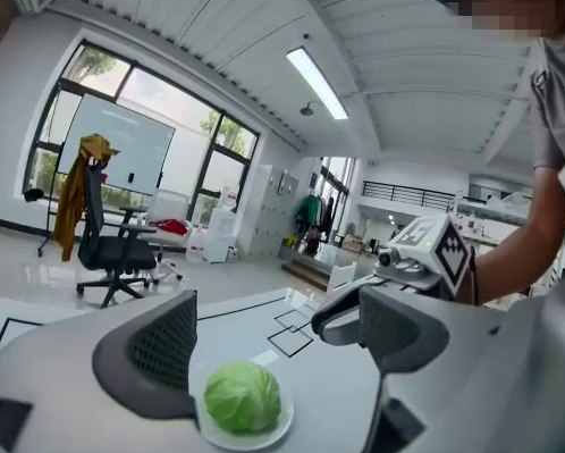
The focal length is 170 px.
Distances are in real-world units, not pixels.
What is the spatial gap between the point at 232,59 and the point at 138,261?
2678mm

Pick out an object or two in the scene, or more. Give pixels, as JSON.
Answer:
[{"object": "white plate", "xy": [249, 442]}]

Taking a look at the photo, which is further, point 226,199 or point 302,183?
point 302,183

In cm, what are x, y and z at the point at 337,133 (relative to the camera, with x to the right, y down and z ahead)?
(114.6, -188.4, 312.7)

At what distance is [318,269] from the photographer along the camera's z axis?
3.485 metres

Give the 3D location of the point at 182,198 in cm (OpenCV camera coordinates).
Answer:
(-129.2, -34.9, 198.4)

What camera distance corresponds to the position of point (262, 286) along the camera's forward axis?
251.3 centimetres

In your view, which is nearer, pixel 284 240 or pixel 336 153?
pixel 336 153

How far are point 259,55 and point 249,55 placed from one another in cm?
14.6

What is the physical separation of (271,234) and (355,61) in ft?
10.253

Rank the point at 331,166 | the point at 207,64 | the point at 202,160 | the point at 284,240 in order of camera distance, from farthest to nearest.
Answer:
the point at 331,166 → the point at 284,240 → the point at 202,160 → the point at 207,64

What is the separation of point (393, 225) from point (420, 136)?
325.9 centimetres

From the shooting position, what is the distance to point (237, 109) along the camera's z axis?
259.3 centimetres

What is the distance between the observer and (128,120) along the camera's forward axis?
129.7 centimetres

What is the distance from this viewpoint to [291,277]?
3.146m

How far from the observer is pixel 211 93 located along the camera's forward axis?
2178 millimetres

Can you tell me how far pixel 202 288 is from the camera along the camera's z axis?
1.932m

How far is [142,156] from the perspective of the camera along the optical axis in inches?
61.20
